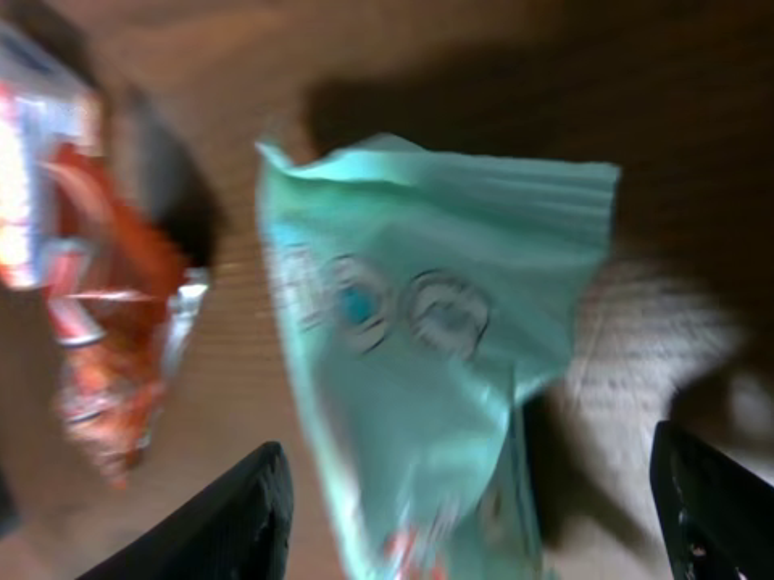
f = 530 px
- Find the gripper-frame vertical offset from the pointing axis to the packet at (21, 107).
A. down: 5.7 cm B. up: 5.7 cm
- B
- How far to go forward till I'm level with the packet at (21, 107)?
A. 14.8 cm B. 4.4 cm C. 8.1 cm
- C
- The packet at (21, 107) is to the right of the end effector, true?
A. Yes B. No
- B
